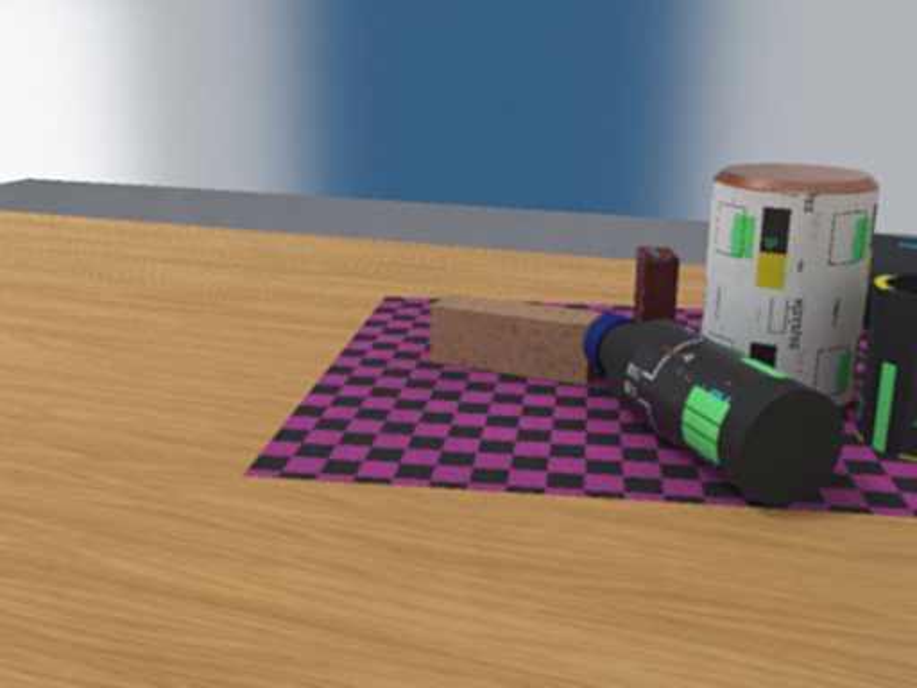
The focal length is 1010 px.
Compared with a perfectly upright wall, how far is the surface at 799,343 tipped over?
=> 0 degrees
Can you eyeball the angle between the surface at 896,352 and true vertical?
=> 0 degrees
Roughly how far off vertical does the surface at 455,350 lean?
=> 0 degrees
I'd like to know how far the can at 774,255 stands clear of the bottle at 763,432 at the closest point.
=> 1.3 cm
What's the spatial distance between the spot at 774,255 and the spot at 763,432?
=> 11.1 cm
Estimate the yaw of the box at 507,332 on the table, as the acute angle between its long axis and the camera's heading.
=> 66 degrees
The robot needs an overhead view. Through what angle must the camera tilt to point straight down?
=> 73 degrees
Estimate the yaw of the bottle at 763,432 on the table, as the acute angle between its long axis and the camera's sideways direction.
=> 70 degrees
